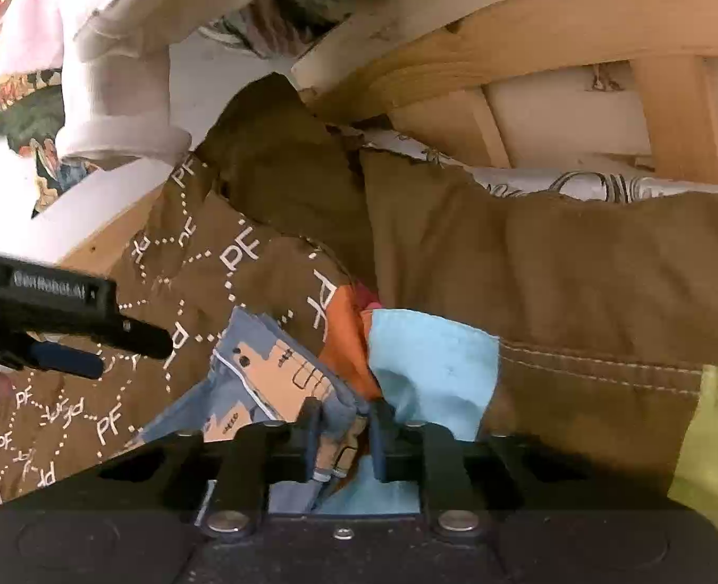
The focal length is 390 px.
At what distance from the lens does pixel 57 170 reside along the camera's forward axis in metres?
0.452

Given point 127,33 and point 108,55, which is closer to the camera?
point 127,33

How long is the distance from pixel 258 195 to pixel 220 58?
1.259 feet

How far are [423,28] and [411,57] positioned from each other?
0.030 meters

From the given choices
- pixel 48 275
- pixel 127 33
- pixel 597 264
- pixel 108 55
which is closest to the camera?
pixel 597 264

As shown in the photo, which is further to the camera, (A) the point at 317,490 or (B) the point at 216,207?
(B) the point at 216,207

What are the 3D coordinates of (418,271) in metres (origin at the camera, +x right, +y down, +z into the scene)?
(0.027, -0.010, 0.182)

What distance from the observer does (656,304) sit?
0.245ft

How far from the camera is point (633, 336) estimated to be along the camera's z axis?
0.076 meters

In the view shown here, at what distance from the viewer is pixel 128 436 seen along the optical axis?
0.810 ft

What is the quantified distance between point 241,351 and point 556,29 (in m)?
0.270

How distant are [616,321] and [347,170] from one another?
0.271 metres

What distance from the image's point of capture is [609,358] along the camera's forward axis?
78 mm

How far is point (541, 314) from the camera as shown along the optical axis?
0.346 ft

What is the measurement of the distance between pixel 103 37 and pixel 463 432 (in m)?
0.261

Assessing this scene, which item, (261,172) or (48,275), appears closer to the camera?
(48,275)

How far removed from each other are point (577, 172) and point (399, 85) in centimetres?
19.5

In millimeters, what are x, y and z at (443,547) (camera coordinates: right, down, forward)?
(13, 37, 48)

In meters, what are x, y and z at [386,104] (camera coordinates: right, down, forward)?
(0.029, -0.189, 0.364)

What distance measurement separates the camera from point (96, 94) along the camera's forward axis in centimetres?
21.9

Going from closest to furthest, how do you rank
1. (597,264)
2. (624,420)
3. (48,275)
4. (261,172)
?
(624,420)
(597,264)
(48,275)
(261,172)

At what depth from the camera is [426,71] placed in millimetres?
296

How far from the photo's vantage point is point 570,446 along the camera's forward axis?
7.9 centimetres
